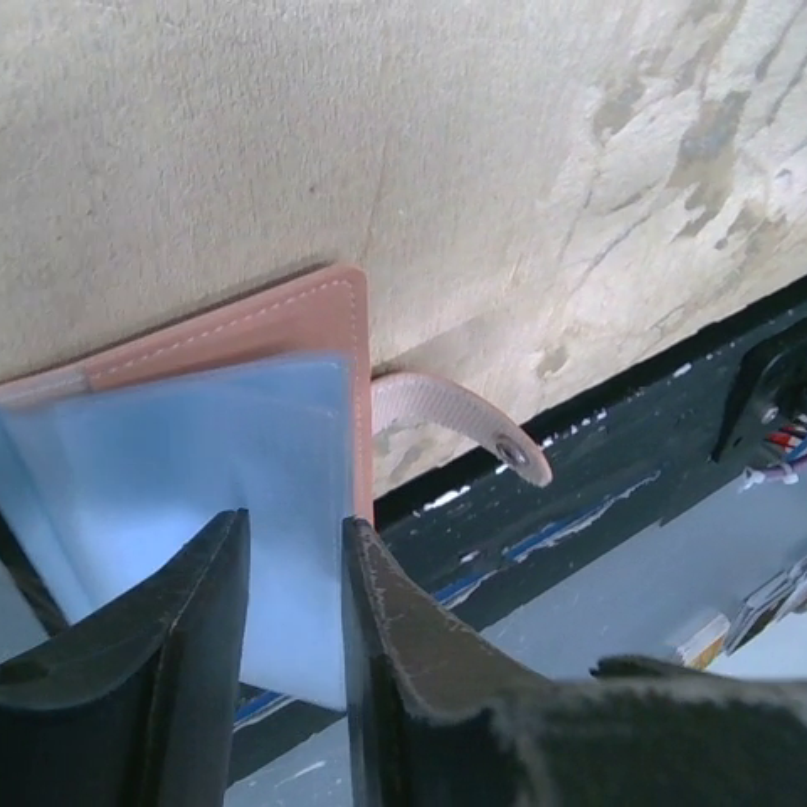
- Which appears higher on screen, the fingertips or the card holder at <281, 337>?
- The card holder at <281, 337>
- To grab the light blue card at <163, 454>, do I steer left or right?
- Left
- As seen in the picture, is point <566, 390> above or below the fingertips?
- Above
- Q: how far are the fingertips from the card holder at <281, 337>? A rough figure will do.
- Around 0.04 m
